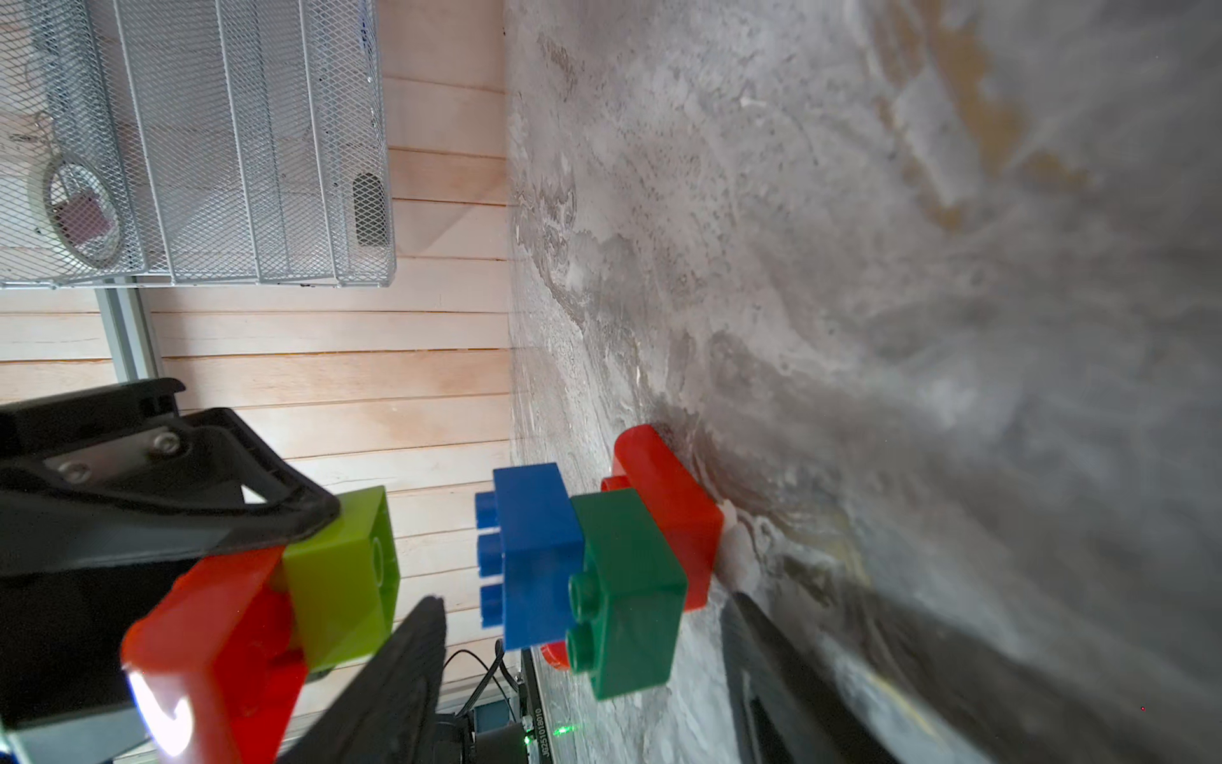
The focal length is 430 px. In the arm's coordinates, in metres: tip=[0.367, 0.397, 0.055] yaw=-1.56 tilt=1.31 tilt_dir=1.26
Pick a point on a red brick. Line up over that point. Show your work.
Red brick: pixel (667, 503)
Going straight down, the gripper lands at: (589, 620)
Gap right in the image ~ -0.016 m, ignoring height (the point only appears right of the landing spot because of the viewpoint)
Gap up in the image ~ 0.016 m
Image right, in the arm's axes = (cos(yaw), sin(yaw)) = (cos(-1.56), sin(-1.56)) = (0.011, -1.000)
Image up, in the arm's axes = (-sin(yaw), cos(yaw)) = (1.000, 0.011)
Move = gap right * image right + gap up * image up = -0.016 * (0.011, -1.000) + 0.016 * (1.000, 0.011) = (0.016, 0.016) m
Target = tip + move = (0.367, 0.397) + (0.016, 0.016) = (0.383, 0.413) m
Distance to move = sqrt(0.016**2 + 0.016**2) = 0.023 m
Lined up to begin with (within 0.02 m)? 0.023 >= 0.02, so no
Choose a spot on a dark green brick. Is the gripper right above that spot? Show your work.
Dark green brick: pixel (627, 595)
Going straight down, the gripper lands at: (589, 620)
Gap right in the image ~ 0.009 m
Gap up in the image ~ 0.010 m
Image right, in the arm's axes = (cos(yaw), sin(yaw)) = (cos(-1.56), sin(-1.56)) = (0.011, -1.000)
Image up, in the arm's axes = (-sin(yaw), cos(yaw)) = (1.000, 0.011)
Move = gap right * image right + gap up * image up = 0.009 * (0.011, -1.000) + 0.010 * (1.000, 0.011) = (0.010, -0.009) m
Target = tip + move = (0.367, 0.397) + (0.010, -0.009) = (0.377, 0.388) m
Distance to move = sqrt(0.010**2 + (-0.009)**2) = 0.013 m
Lined up (within 0.02 m)? 0.013 < 0.02, so yes
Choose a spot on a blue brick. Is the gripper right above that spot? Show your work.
Blue brick: pixel (529, 556)
Going straight down, the gripper lands at: (589, 620)
Gap right in the image ~ -0.006 m
Gap up in the image ~ 0.013 m
Image right, in the arm's axes = (cos(yaw), sin(yaw)) = (cos(-1.56), sin(-1.56)) = (0.011, -1.000)
Image up, in the arm's axes = (-sin(yaw), cos(yaw)) = (1.000, 0.011)
Move = gap right * image right + gap up * image up = -0.006 * (0.011, -1.000) + 0.013 * (1.000, 0.011) = (0.013, 0.006) m
Target = tip + move = (0.367, 0.397) + (0.013, 0.006) = (0.380, 0.403) m
Distance to move = sqrt(0.013**2 + 0.006**2) = 0.014 m
Lined up (within 0.02 m)? 0.014 < 0.02, so yes
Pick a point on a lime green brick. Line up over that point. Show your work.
Lime green brick: pixel (344, 575)
Going straight down, the gripper lands at: (589, 620)
Gap right in the image ~ -0.018 m
Gap up in the image ~ 0.007 m
Image right, in the arm's axes = (cos(yaw), sin(yaw)) = (cos(-1.56), sin(-1.56)) = (0.011, -1.000)
Image up, in the arm's axes = (-sin(yaw), cos(yaw)) = (1.000, 0.011)
Move = gap right * image right + gap up * image up = -0.018 * (0.011, -1.000) + 0.007 * (1.000, 0.011) = (0.007, 0.018) m
Target = tip + move = (0.367, 0.397) + (0.007, 0.018) = (0.374, 0.415) m
Distance to move = sqrt(0.007**2 + 0.018**2) = 0.019 m
Lined up to begin with (within 0.02 m)? 0.019 < 0.02, so yes
